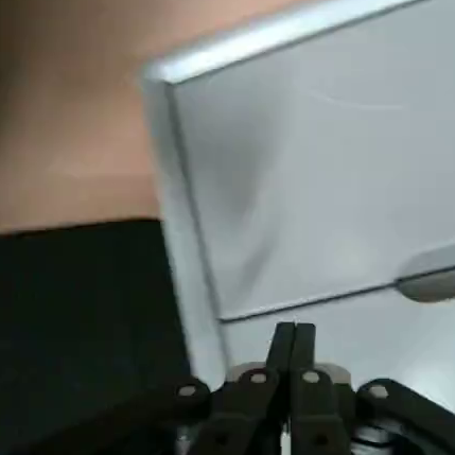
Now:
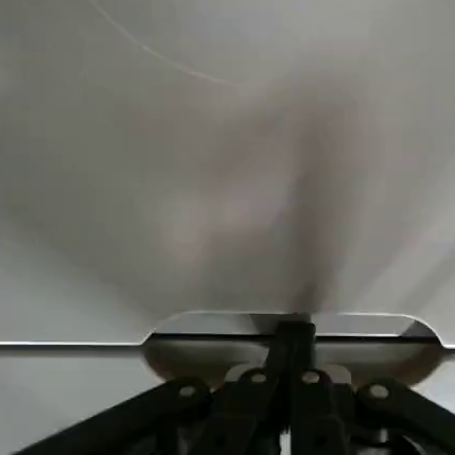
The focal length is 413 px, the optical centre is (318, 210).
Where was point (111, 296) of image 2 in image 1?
[360, 256]
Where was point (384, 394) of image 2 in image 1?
on the gripper
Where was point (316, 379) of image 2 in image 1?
on the gripper
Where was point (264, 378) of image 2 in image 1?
on the gripper
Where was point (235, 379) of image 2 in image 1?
on the gripper
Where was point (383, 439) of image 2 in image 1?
on the gripper
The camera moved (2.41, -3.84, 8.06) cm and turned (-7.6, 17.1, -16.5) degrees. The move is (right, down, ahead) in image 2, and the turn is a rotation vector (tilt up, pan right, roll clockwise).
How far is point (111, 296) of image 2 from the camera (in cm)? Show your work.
Match in image 1: (360, 256)
Lens distortion: small
With the camera's turn undone = (360, 256) rotated by (7.6, -17.1, 16.5) degrees = (230, 194)
Disparity in x = 230 - 111 = 119 px
Pixels from centre = 230 - 318 = -88 px
Depth = (focal length × move right - pixels from centre × move ahead) / disparity = (413 × 2.41 - (-88) × 8.06) / 119 = (995.33 - (-709.28)) / 119 = 1704.61 / 119 = 14.3 cm
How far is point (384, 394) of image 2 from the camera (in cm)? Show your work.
Match in image 1: it moves with the camera, so can't triangulate
Estimated depth ≈ 10.0 cm
